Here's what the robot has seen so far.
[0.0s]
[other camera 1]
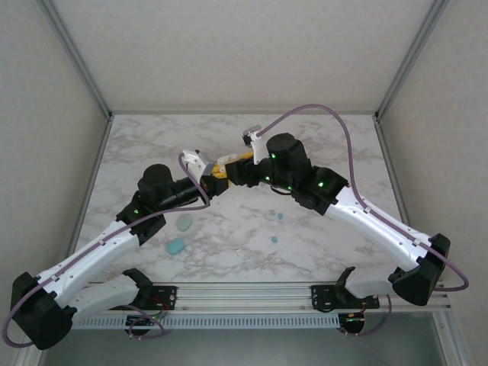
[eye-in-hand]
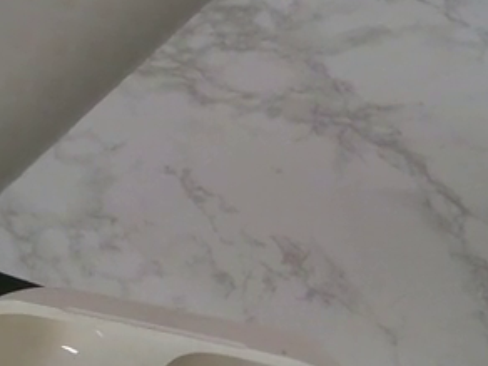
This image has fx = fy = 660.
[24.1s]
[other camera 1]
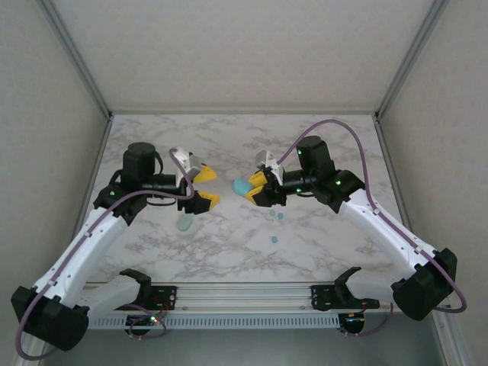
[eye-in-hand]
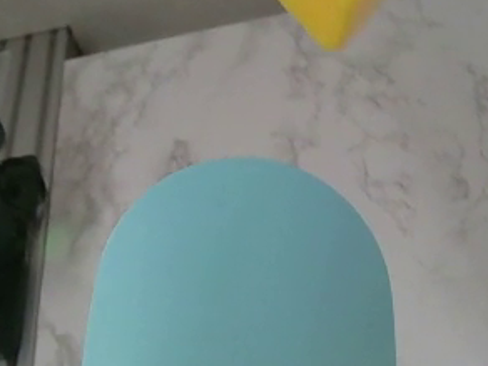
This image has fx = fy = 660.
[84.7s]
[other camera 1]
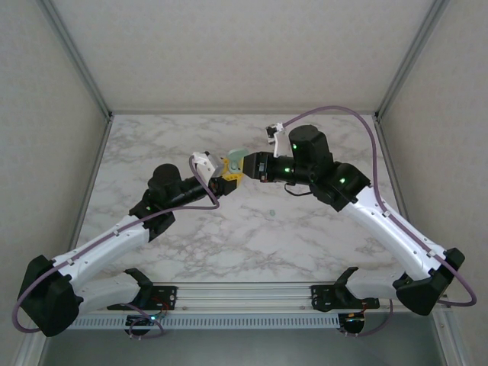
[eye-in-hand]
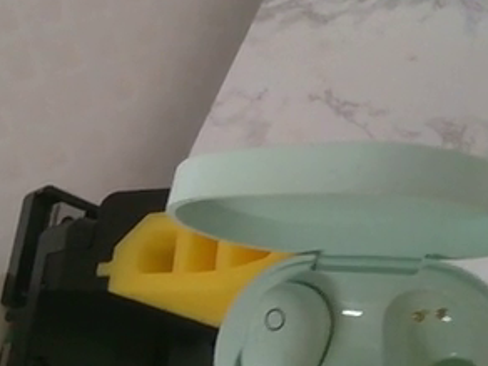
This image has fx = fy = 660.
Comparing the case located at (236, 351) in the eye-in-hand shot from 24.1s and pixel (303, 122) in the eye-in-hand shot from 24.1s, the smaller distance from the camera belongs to the case located at (236, 351) in the eye-in-hand shot from 24.1s.
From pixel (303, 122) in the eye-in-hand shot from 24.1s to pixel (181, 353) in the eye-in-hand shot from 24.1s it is forty-nine centimetres.
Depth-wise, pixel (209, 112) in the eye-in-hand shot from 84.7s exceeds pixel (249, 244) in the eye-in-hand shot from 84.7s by sixty-one centimetres.
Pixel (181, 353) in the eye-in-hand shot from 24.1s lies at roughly eight centimetres from the camera.
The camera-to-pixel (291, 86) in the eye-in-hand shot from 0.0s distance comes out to sixty-three centimetres.
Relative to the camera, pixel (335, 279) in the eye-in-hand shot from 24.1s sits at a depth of nine centimetres.
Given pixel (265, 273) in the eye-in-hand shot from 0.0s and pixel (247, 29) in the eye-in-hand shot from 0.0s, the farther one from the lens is pixel (247, 29) in the eye-in-hand shot from 0.0s.
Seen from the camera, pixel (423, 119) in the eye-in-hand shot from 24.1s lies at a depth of fifty-four centimetres.
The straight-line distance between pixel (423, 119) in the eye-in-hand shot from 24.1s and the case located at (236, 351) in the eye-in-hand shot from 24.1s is forty-nine centimetres.
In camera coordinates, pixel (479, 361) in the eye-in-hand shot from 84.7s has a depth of eleven centimetres.
